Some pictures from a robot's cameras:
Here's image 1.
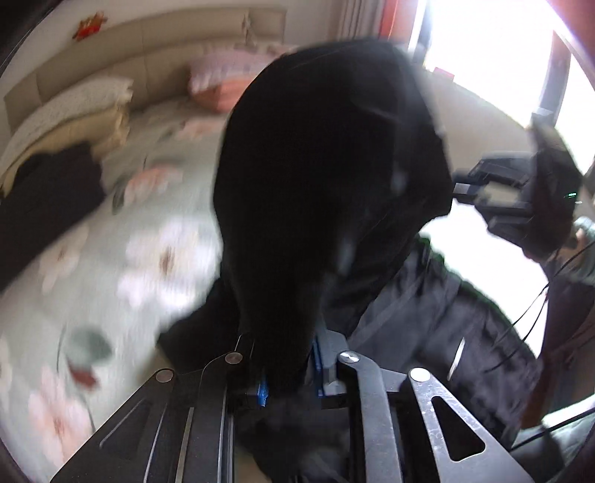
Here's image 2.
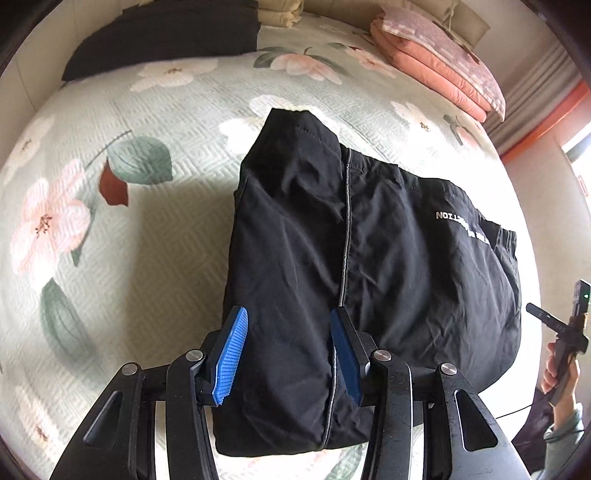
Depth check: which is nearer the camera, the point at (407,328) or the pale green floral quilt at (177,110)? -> The point at (407,328).
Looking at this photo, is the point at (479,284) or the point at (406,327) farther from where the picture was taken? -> The point at (479,284).
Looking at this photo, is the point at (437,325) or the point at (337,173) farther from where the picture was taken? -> The point at (337,173).
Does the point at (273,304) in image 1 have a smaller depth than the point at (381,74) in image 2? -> Yes.
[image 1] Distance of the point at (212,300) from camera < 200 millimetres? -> No.
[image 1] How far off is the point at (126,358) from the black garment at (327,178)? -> 367 millimetres.
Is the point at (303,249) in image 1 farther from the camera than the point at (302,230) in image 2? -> No.
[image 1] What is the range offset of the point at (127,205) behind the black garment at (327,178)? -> 375 millimetres.
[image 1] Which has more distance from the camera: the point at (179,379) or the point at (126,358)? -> The point at (126,358).
